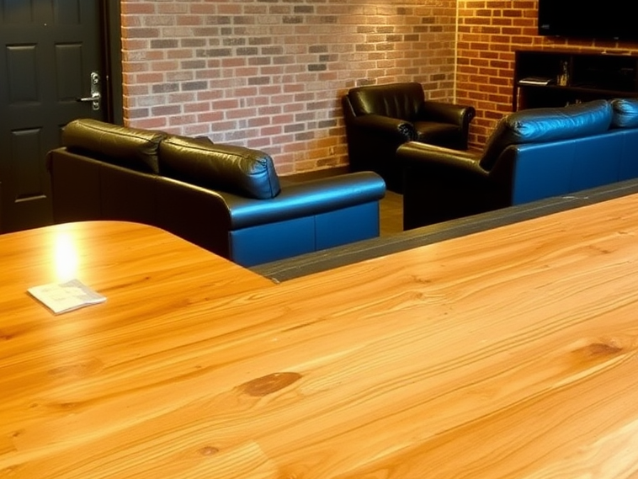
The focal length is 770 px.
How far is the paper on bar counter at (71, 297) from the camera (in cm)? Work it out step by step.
Opposite edges: (27, 292), (105, 299)
True span ≈ 12.5 cm
Span in the image = √((105 − 27)² + (299 − 292)²) = 78 px
Distance from the camera = focal length × true span ÷ span in the image = 770 × 12.5 ÷ 78 = 123.4 cm
